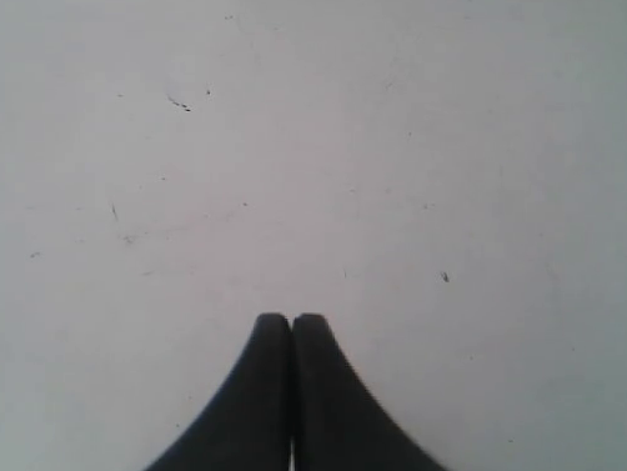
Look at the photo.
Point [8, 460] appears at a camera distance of 0.19 metres.
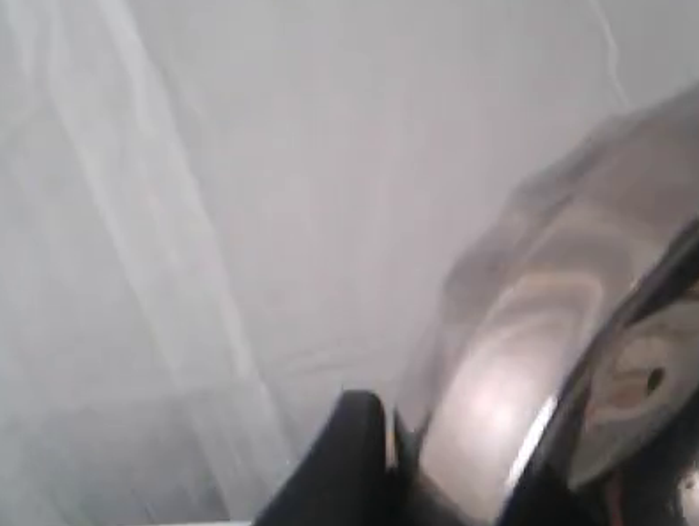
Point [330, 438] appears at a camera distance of 0.10 metres.
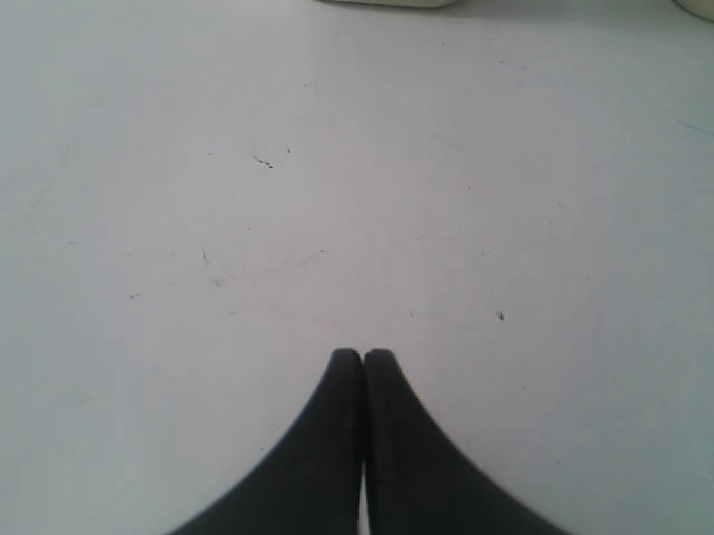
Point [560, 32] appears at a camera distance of 0.41 metres.
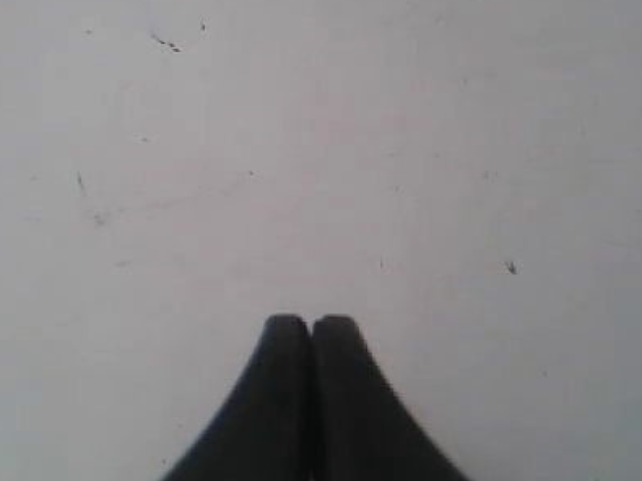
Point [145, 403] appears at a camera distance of 0.21 metres.
